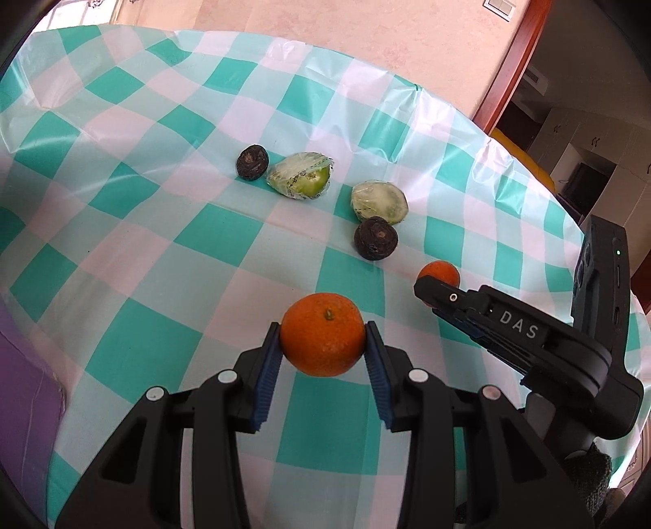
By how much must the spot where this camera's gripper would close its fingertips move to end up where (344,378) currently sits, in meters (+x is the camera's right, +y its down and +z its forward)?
(0.012, 0.032, 0.010)

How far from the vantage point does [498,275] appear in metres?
0.28

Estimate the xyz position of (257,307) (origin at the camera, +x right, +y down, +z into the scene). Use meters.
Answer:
(-0.043, 0.025, 0.155)

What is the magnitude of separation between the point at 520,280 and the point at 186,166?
44.4cm

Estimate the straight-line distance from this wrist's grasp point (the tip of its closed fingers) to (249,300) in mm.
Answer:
56

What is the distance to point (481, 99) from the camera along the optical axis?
1.549 feet

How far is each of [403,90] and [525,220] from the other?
0.27m

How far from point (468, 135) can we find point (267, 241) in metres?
0.30

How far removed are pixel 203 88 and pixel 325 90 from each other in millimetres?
159

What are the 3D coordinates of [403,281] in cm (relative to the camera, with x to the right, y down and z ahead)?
(7.3, 1.3, 22.4)

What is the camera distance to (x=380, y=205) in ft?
0.82

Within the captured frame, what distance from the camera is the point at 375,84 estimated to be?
9.83 inches

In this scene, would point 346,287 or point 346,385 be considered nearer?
point 346,385

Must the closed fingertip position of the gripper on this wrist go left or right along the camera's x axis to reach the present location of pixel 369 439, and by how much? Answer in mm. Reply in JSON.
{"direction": "right", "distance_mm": 25}

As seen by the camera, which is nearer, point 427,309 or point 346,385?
point 346,385

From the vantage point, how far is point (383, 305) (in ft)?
0.64

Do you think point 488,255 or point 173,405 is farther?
point 488,255

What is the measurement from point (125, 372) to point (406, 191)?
332mm

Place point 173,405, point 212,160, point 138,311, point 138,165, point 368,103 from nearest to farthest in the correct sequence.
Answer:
point 173,405, point 138,311, point 138,165, point 212,160, point 368,103

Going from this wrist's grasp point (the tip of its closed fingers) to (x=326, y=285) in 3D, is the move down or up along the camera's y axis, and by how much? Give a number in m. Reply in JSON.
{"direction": "up", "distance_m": 0.021}

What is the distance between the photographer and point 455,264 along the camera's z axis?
27.9 cm

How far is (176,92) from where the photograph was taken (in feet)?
0.68

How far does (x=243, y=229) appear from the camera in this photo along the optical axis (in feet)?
0.65

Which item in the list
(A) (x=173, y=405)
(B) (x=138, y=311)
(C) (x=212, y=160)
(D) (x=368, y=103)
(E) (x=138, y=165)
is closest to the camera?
(A) (x=173, y=405)

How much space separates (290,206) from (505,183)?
32.0cm

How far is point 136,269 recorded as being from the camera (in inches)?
5.32

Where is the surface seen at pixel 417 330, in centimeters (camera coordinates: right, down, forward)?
(7.5, 5.0, 18.8)
